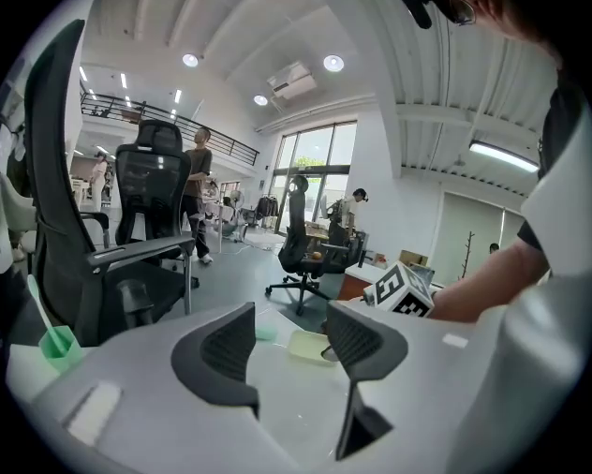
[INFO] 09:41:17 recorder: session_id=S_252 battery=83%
**I need to know which is nearer the camera, the spot at pixel column 305, row 348 or the spot at pixel column 190, row 141.**
the spot at pixel column 305, row 348

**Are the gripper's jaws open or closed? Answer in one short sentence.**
The gripper's jaws are open.

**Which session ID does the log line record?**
S_252

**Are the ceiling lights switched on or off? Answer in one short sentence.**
The ceiling lights are switched on.

**What's the range from the camera to the spot at pixel column 315, row 332?**
~100 cm

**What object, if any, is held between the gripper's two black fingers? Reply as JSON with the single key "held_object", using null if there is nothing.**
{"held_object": null}

